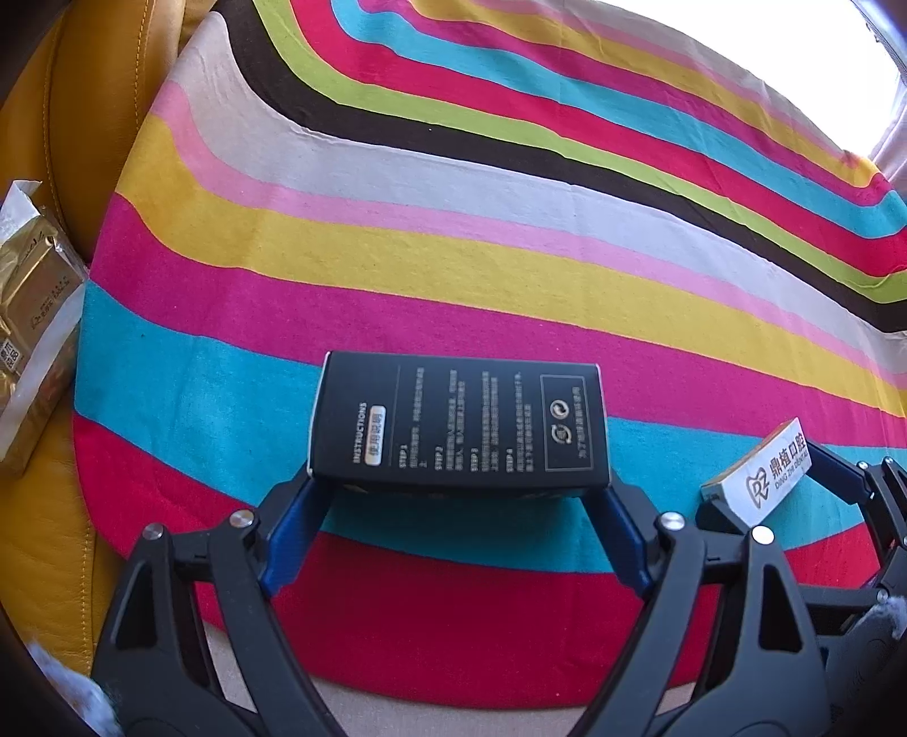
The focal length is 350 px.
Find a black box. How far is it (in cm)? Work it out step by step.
Pixel: (432, 426)
Edge pixels: (457, 495), (464, 358)
Size in pixels = √((464 - 457)² + (495 - 358)²) = 137 px
Physical size ≈ 3.7 cm
Depth = focal length · physical size / size in pixels = 350 · 3.7 / 137 = 9.5 cm
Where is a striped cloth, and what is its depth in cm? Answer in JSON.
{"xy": [555, 180], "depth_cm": 21.9}
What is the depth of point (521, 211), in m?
0.195
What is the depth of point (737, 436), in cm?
13.1
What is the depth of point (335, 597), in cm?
9.5
